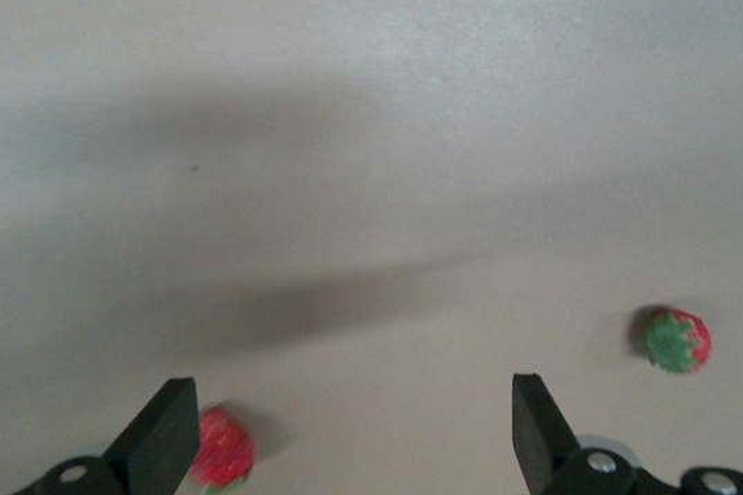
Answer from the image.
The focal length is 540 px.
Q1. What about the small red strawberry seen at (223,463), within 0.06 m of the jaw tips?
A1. no

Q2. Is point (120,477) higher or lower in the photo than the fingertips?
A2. lower

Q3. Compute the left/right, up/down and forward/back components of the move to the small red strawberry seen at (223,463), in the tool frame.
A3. left by 0.066 m; down by 0.078 m; forward by 0.076 m

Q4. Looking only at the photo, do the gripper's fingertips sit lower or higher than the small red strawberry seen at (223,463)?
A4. higher

